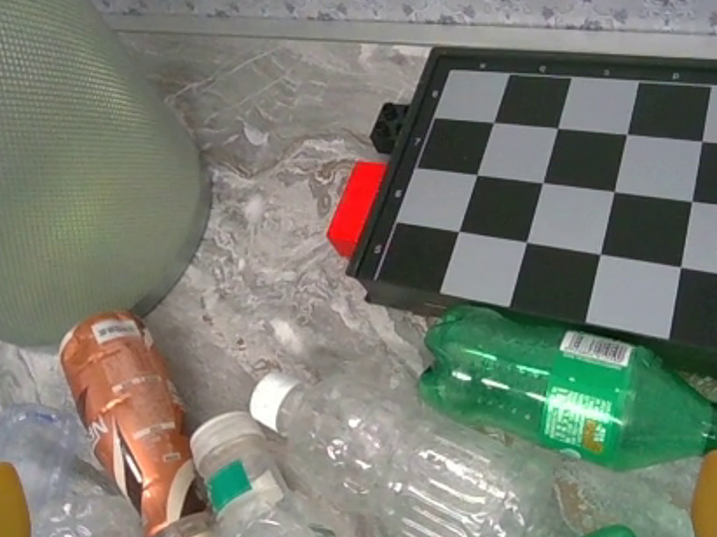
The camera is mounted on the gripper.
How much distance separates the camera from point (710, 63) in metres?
0.395 m
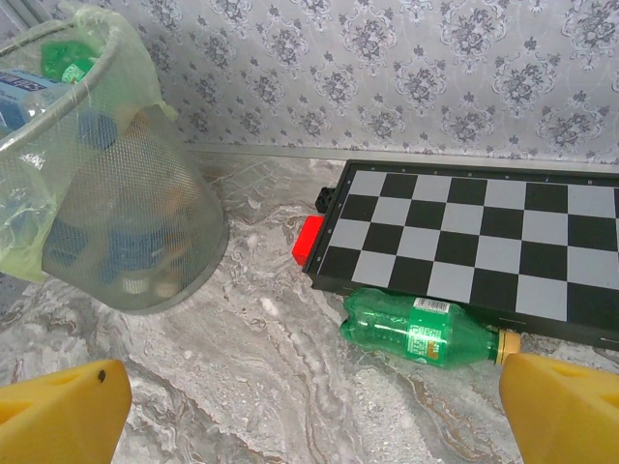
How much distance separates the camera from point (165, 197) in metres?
0.416 m
